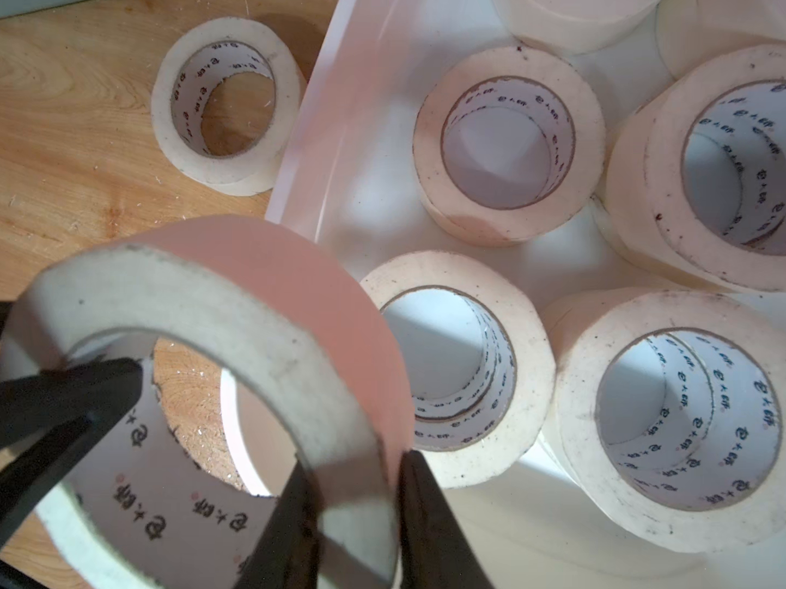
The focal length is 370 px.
### If you crop this photo from the bottom edge upward, is the art tape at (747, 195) the last of the two to be cut away, compared with the cream tape roll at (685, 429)?
(1) no
(2) yes
(2) yes

### If the items were listed from top to bottom as they appear in the image, would the cream tape roll come before the art tape?
(1) yes
(2) no
(2) no

### Would the cream tape roll mostly fit inside a crop of the image's left half?
(1) no
(2) yes
(1) no

### Pulling the cream tape roll to centre it in the picture: is the trailing edge its left or right side?
(1) left
(2) right
(2) right

